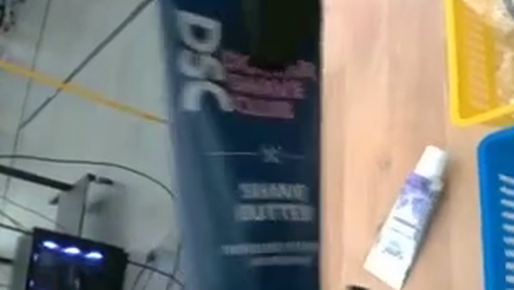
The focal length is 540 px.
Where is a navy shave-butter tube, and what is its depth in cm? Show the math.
Pixel: (243, 108)
Edges: (177, 205), (318, 193)
Span in the image = √((318 - 177)² + (205 - 193)²) = 142 px
True span ≈ 3.1 cm
Distance from the camera = focal length · true span / span in the image = 540 · 3.1 / 142 = 11.8 cm
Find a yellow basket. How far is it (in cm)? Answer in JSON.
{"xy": [474, 39], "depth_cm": 33.6}
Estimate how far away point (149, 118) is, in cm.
290.5
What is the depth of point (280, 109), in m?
0.119
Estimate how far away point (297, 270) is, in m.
0.113
